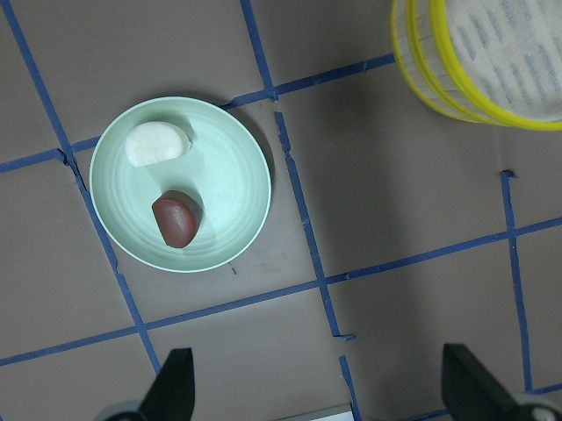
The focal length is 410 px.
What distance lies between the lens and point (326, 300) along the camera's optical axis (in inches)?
20.29

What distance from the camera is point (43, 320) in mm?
515

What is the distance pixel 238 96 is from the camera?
0.445 metres

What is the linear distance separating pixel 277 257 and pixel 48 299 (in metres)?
0.291

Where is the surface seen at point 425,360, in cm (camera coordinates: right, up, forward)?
(18.8, -20.3, 54.4)

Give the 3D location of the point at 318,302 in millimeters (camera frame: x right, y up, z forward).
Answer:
(42, -118, 516)

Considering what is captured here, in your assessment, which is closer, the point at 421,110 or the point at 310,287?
the point at 421,110

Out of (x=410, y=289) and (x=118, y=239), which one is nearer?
(x=118, y=239)

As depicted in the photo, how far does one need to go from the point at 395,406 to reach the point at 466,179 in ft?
1.073

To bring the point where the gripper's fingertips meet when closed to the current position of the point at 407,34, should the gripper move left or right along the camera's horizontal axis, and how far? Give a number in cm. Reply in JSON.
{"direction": "right", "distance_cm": 10.0}

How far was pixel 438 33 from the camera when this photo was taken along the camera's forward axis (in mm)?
323

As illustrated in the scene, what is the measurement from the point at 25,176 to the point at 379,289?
17.44 inches

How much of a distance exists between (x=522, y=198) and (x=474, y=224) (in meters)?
0.063

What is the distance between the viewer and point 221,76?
1.439 feet

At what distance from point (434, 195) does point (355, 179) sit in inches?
3.82

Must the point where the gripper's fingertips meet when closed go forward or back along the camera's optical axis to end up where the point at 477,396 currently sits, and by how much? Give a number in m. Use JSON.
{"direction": "back", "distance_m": 0.041}

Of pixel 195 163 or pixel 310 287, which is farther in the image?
pixel 310 287

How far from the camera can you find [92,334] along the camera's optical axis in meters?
0.522

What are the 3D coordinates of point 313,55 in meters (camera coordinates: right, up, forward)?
(0.030, 0.165, 0.435)

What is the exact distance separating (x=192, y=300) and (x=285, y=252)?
13.4 centimetres

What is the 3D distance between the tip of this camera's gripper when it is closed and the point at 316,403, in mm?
450

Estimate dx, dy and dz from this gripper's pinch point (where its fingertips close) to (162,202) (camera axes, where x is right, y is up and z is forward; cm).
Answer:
(-14.5, 6.7, 28.3)

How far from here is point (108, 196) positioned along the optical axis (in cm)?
46.2

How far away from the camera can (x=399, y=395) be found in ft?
1.832

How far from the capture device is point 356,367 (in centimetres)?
54.4
